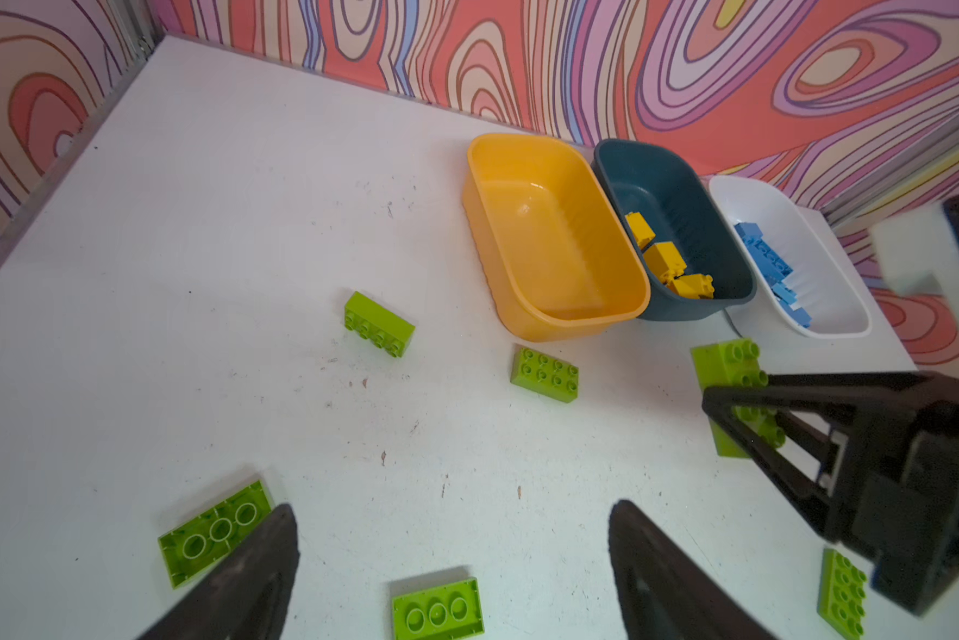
Which sideways error, right or left from the camera's view, does the gripper have when the green brick located at x=370, y=320 is the reference?
[a] left
[b] right
-> [b]
If the picture were mirrored top-to-bottom, would the green lego located at x=436, y=615 then sit nearer the top edge than the green brick located at x=370, y=320?
[a] no
[b] yes
-> [b]
